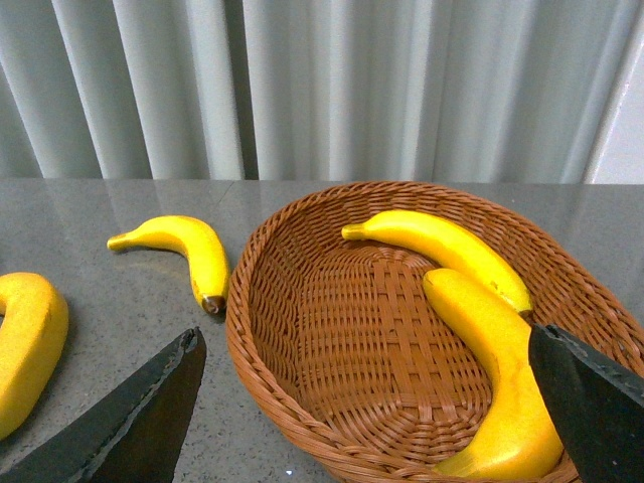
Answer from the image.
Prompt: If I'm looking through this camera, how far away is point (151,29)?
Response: 55.2 cm

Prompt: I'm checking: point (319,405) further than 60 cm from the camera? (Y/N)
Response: N

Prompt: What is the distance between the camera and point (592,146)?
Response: 60.8 cm

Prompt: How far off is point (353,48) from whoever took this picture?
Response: 55.1 cm

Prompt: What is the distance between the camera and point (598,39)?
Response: 54.3 cm

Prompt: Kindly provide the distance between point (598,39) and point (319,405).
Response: 61.2 cm

